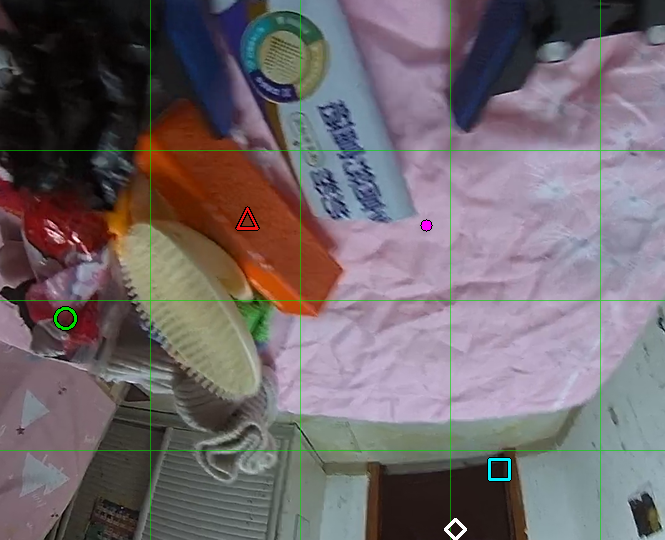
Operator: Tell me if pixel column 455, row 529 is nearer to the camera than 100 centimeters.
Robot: no
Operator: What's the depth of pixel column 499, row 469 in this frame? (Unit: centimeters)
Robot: Pixel column 499, row 469 sits about 198.8 centimeters away.
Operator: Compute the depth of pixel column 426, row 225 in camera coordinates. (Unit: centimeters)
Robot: It's 14.8 centimeters away.
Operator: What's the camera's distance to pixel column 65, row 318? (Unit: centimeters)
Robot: About 11.5 centimeters.
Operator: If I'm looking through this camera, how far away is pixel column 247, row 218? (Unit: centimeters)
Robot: 12.1 centimeters.
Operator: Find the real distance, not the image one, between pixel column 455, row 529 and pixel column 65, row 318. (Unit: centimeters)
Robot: Looks like 237.3 centimeters.
